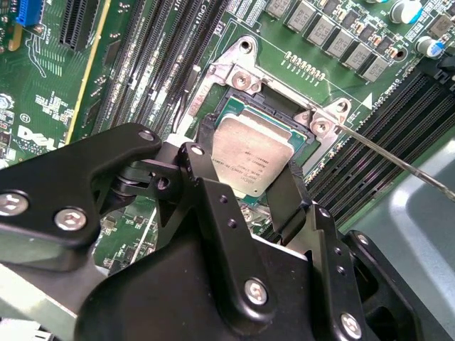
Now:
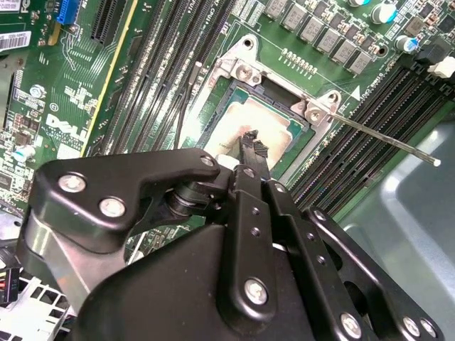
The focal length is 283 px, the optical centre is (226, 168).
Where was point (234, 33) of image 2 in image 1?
[229, 34]
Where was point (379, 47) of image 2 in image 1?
[398, 50]
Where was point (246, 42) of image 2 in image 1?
[243, 44]
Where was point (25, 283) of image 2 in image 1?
hidden
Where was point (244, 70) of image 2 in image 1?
[241, 78]
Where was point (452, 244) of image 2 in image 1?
out of view
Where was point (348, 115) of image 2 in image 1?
[358, 125]
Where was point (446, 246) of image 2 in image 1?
out of view
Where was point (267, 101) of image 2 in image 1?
[267, 111]
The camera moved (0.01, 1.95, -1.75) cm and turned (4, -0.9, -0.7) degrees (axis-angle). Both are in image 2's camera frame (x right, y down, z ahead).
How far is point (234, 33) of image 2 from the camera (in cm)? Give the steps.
Same point in image 1: (229, 34)
Lens distortion: small
Corrected for the turn = (229, 34) rotated by (-4, 0.9, 0.7) degrees = (235, 57)
Parallax in y = 57 - 33 = 24 px
Pixels from centre = 57 - 168 = -111 px
Depth = (focal length * move down - pixels from centre * move ahead) / parallax = (283 * 1.95 - (-111) * (-1.75)) / 24 = (551.85 - 194.25) / 24 = 357.6 / 24 = 14.9 cm
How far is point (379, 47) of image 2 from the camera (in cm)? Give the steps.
Same point in image 1: (398, 50)
Lens distortion: small
Corrected for the turn = (398, 50) rotated by (-4, 0.9, 0.7) degrees = (401, 74)
Parallax in y = 74 - 47 = 27 px
Pixels from centre = 74 - 168 = -94 px
Depth = (focal length * move down - pixels from centre * move ahead) / parallax = (283 * 1.95 - (-94) * (-1.75)) / 27 = (551.85 - 164.5) / 27 = 387.35 / 27 = 14.3 cm
